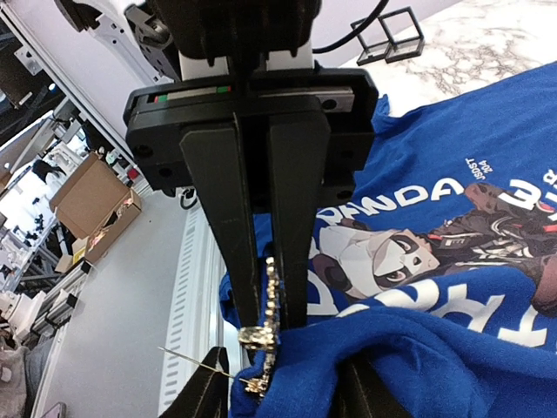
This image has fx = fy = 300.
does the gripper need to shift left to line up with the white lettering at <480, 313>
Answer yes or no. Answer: No
